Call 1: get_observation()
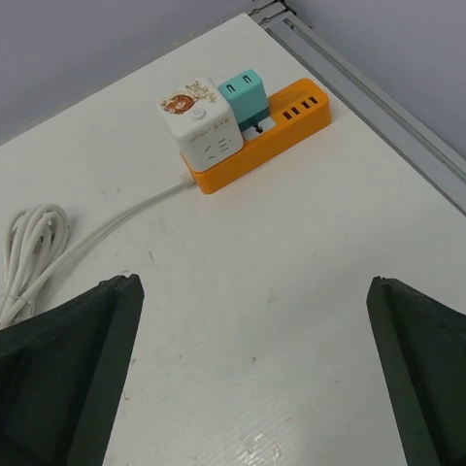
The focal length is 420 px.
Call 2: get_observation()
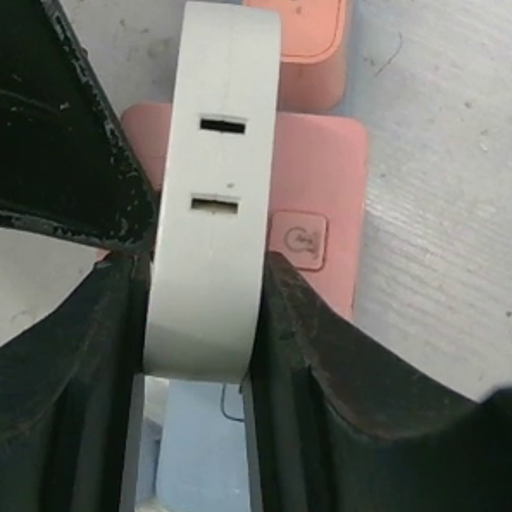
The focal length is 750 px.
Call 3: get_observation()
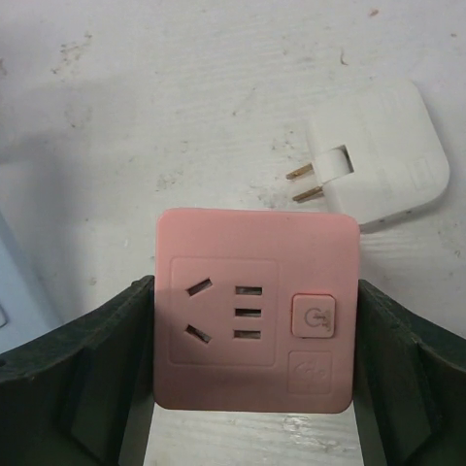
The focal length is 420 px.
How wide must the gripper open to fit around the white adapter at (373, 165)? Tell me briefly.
The white adapter at (373, 165): about 75 millimeters.
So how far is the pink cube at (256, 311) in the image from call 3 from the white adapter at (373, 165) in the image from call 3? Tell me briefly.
Somewhere around 107 millimeters.
